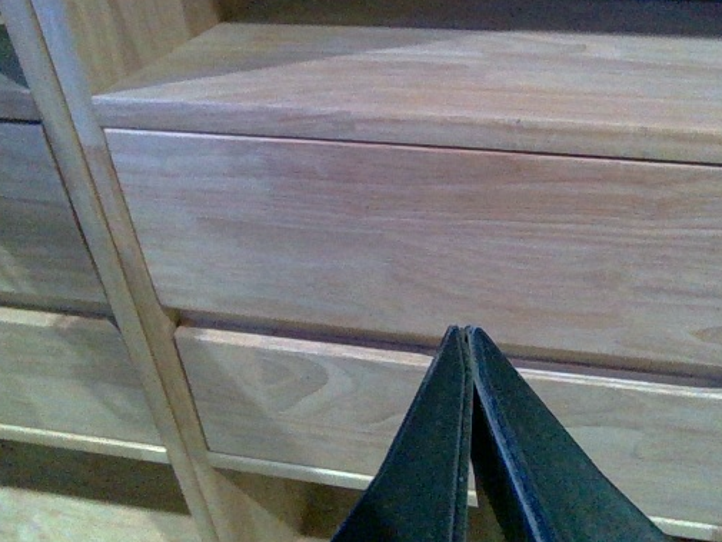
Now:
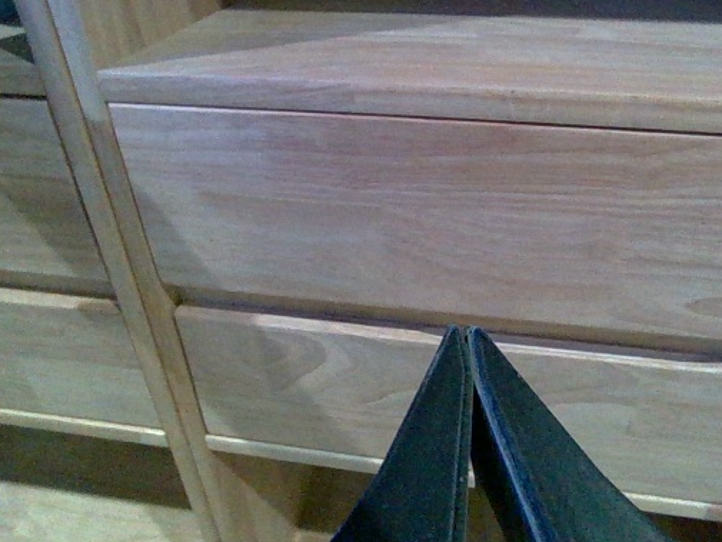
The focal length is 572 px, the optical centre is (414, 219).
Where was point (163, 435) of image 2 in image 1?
[164, 452]
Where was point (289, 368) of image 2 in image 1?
[290, 389]
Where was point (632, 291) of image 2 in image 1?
[639, 318]
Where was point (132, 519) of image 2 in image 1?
[134, 526]
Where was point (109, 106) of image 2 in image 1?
[105, 131]
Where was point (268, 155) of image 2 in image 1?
[267, 181]
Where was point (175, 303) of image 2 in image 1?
[174, 325]
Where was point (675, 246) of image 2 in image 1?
[684, 276]
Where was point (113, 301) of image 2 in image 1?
[112, 322]
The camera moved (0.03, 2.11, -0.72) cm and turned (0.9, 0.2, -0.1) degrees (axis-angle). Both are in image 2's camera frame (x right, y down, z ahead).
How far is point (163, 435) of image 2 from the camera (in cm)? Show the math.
Match in image 1: (164, 452)
Lens distortion: small
With the camera's turn undone = (164, 452) rotated by (-0.9, -0.2, 0.1) degrees = (160, 462)
Parallax in y = 462 - 435 = 27 px
Pixels from centre = 462 - 219 = 243 px
Depth = (focal length * move down - pixels from centre * move ahead) / parallax = (572 * 2.11 - 243 * (-0.72)) / 27 = (1206.92 - (-174.96)) / 27 = 1381.88 / 27 = 51.2 cm
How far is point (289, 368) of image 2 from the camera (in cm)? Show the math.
Match in image 1: (290, 389)
Lens distortion: small
With the camera's turn undone = (290, 389) rotated by (-0.9, -0.2, 0.1) degrees = (287, 399)
Parallax in y = 399 - 368 = 31 px
Pixels from centre = 399 - 219 = 180 px
Depth = (focal length * move down - pixels from centre * move ahead) / parallax = (572 * 2.11 - 180 * (-0.72)) / 31 = (1206.92 - (-129.6)) / 31 = 1336.52 / 31 = 43.1 cm
